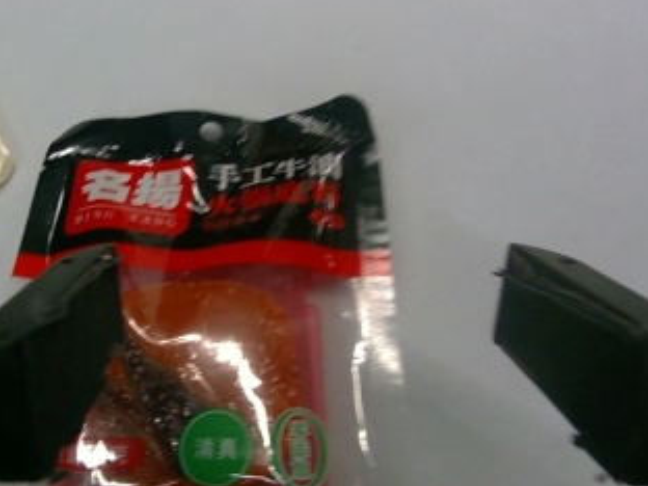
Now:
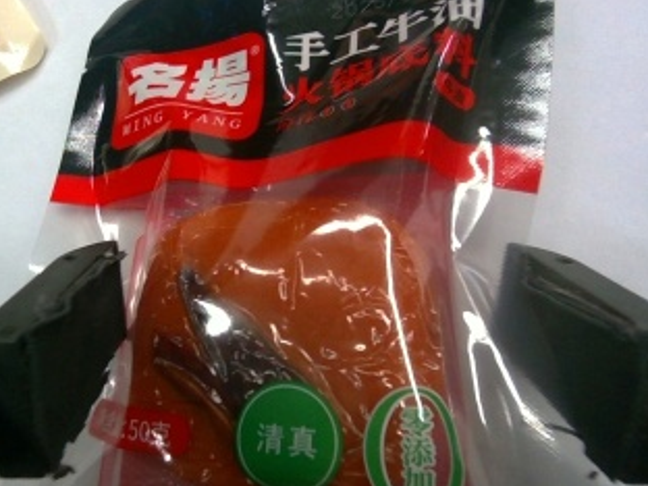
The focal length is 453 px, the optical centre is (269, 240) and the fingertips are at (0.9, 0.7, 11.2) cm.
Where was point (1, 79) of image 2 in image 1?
out of view
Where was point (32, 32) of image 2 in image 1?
[3, 155]
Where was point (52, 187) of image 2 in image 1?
[14, 264]
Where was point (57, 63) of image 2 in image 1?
[22, 177]
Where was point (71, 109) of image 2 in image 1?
[30, 200]
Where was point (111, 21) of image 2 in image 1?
[68, 133]
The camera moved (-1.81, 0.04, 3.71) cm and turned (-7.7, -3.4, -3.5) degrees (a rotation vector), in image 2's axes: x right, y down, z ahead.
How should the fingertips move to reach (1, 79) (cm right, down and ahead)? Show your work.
In image 1: out of view, so can't triangulate
Depth ≈ 12.9 cm
Right of the camera = (x − centre x) × depth / focal length = (1 − 269) × 12.9 / 453 = -7.6 cm
Down from the camera = (y − centre y) × depth / focal length = (79 − 240) × 12.9 / 453 = -4.6 cm
From the fingertips = (right, down, depth) − fingertips = (-7.6, -4.6, 12.9) − (0.9, 0.7, 11.2) = (-8.5, -5.3, 1.7) cm
Between the fingers? no
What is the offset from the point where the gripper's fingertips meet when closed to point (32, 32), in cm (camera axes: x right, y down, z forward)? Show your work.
In image 1: (3, 155)
Lens distortion: small
Without the rotation = (3, 155) rotated by (7.7, 3.4, 3.5) degrees = (37, 78)
Parallax in y = 78 − 32 = 46 px
Pixels from centre = 78 − 240 = -162 px
Depth = (focal length × move down − pixels from centre × move ahead) / parallax = (453 × 0.04 − (-162) × 3.71) / 46 = (18.12 − (-601.02)) / 46 = 619.14 / 46 = 13.5 cm
Right of the camera = (x − centre x) × depth / focal length = (32 − 269) × 13.5 / 453 = -7.1 cm
Down from the camera = (y − centre y) × depth / focal length = (32 − 240) × 13.5 / 453 = -6.2 cm
From the fingertips = (right, down, depth) − fingertips = (-7.1, -6.2, 13.5) − (0.9, 0.7, 11.2) = (-8.0, -6.9, 2.3) cm
Between the fingers? no
